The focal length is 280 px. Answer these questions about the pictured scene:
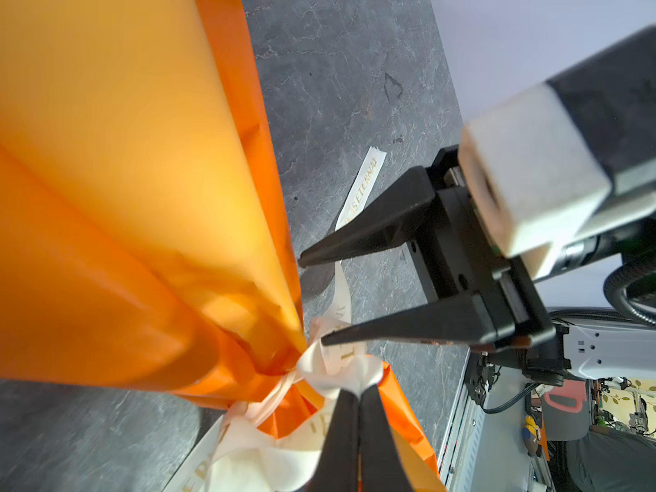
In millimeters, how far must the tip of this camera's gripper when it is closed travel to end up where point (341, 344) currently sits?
43

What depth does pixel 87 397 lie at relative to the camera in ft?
0.465

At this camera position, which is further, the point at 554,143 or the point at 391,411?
the point at 391,411

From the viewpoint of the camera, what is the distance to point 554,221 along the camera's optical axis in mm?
58

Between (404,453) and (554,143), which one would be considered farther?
(404,453)

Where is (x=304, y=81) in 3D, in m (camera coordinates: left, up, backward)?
(0.020, 0.136, -0.246)

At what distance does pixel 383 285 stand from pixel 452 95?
0.401 meters

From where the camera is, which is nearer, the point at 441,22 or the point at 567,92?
the point at 567,92

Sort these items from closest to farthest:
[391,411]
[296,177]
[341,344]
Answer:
1. [341,344]
2. [391,411]
3. [296,177]

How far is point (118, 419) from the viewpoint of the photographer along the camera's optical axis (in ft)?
0.488

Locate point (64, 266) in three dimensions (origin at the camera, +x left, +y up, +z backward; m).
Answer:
(0.064, -0.005, -0.074)

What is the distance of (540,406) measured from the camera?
738 mm

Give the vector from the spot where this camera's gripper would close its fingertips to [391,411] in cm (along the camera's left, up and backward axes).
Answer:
(-4.0, -6.6, -11.0)

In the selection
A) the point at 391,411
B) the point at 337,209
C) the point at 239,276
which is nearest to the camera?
the point at 239,276

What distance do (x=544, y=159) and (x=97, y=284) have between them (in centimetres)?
11.4

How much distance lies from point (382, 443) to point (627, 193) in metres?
0.075

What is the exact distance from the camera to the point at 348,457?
6.4 cm

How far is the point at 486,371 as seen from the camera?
48.2cm

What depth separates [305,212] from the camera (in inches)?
9.38

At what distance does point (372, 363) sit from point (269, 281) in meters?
0.054

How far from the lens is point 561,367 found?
0.379 metres

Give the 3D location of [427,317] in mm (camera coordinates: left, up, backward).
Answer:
(-46, -30, -122)

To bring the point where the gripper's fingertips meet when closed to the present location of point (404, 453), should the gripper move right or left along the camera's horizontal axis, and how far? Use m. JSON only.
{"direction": "right", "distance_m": 0.030}

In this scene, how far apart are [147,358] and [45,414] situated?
0.088 m

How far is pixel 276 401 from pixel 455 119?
1.762 feet

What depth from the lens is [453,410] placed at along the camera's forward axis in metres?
0.406

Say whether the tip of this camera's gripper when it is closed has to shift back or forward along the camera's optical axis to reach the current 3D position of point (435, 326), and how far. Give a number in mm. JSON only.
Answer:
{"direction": "forward", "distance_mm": 26}
